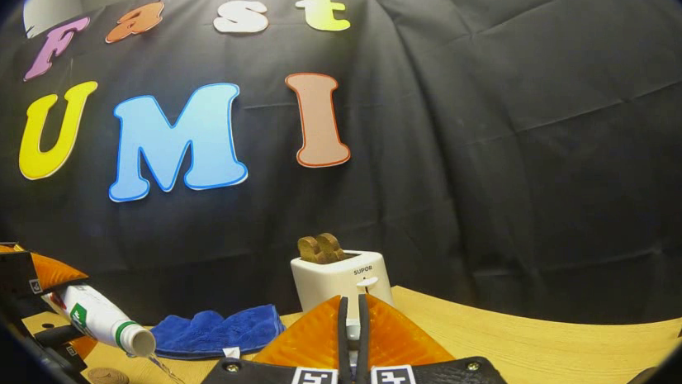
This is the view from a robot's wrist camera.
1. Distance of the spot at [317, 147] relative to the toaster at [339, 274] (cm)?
Roughly 43.4 cm in a straight line.
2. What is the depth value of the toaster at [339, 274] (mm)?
Roughly 369 mm from the viewpoint.
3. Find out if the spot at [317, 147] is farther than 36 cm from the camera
Yep.
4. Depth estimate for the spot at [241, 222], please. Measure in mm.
That's 573 mm.
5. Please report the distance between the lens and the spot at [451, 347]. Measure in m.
Approximately 0.277 m.
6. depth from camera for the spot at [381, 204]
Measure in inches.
I'd say 29.0 in.
